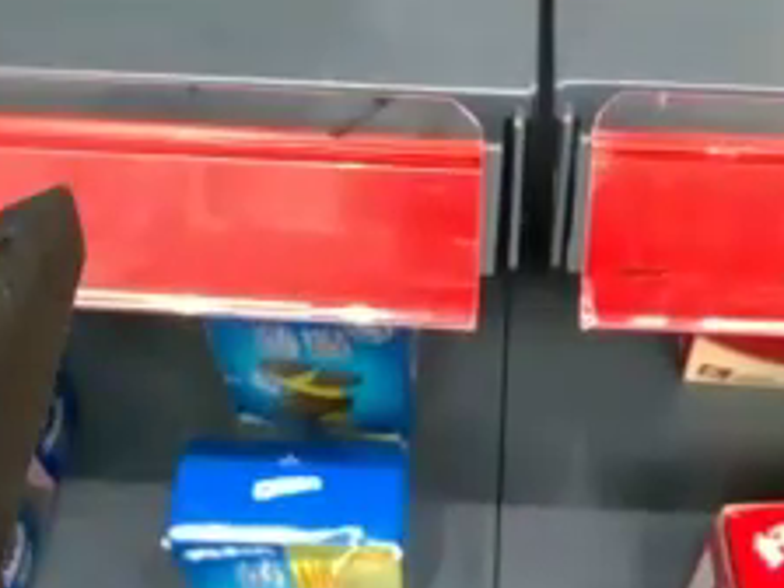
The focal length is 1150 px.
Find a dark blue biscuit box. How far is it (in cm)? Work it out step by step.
Position in the image: (285, 533)
Endpoints: (166, 542), (404, 542)
Size in pixels = 404 - 166 = 238 px
True size ≈ 9.8 cm
Distance from the camera = focal length * true size / size in pixels = 1150 * 9.8 / 238 = 47.4 cm
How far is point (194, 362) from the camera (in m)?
0.636
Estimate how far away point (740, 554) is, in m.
0.475
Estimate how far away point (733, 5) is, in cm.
22.9
